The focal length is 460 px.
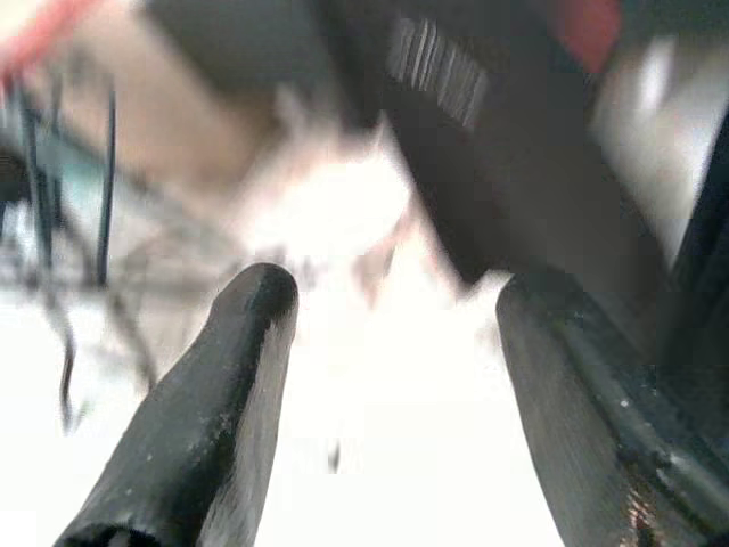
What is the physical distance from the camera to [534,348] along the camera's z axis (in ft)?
0.268

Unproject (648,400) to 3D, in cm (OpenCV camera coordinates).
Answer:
(3.7, 1.6, 5.9)

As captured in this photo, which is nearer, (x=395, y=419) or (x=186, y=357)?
(x=186, y=357)

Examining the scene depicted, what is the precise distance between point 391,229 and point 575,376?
941 millimetres

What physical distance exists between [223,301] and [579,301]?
0.209 feet

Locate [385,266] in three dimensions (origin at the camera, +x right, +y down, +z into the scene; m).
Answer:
(0.047, -0.015, 0.965)

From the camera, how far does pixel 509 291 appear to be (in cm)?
9.9

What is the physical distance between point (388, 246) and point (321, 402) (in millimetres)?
347

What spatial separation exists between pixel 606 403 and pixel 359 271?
3.060 feet

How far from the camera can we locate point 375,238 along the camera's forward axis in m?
1.013

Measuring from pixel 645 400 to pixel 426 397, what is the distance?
77.1cm

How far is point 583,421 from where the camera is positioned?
0.064m

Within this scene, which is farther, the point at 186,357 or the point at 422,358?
the point at 422,358

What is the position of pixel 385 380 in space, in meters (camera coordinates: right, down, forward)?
(0.041, 0.197, 0.848)

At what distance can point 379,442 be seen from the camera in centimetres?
80.3

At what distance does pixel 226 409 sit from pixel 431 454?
76.0 centimetres

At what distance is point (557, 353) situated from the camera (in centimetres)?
7.2

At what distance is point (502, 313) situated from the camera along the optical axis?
0.101 m

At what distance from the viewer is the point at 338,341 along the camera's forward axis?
3.066 ft

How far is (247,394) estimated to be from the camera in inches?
2.45
